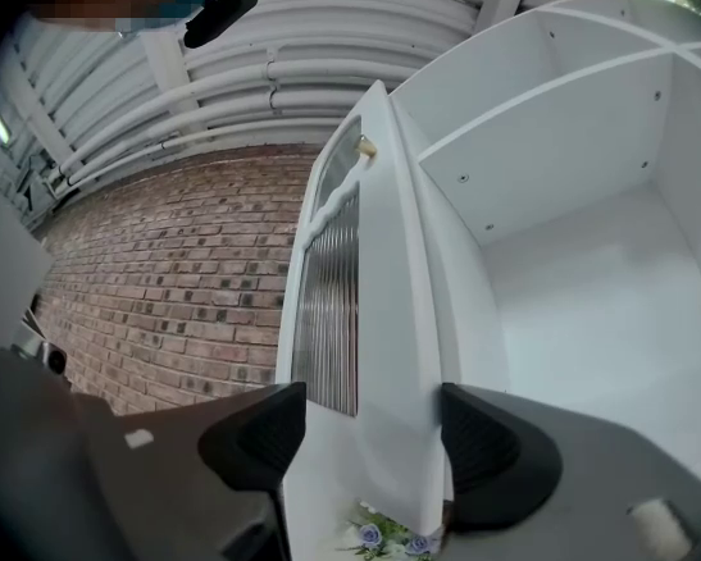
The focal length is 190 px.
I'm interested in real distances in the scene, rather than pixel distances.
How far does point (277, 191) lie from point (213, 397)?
0.852 m

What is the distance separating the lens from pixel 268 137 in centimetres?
102.1

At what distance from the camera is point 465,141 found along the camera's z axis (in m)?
0.164

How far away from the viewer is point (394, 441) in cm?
9.6

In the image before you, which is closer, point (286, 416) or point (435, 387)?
point (286, 416)

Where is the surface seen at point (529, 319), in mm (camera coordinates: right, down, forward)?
(292, 63, 238)

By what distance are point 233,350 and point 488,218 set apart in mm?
731

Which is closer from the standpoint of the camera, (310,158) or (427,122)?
(427,122)

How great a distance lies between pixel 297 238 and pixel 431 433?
0.396 m

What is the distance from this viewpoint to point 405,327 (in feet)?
0.360

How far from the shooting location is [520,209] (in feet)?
0.761

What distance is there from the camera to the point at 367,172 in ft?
0.540

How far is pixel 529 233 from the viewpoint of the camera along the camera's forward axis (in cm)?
26.1

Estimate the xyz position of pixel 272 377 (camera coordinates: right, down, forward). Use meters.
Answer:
(-0.235, 0.283, 0.521)

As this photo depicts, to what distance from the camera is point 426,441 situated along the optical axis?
0.084 metres

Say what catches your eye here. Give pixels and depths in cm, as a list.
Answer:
- door [395, 332]: 11.4 cm

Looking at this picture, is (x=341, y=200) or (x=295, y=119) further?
(x=295, y=119)

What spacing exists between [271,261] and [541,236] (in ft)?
2.489
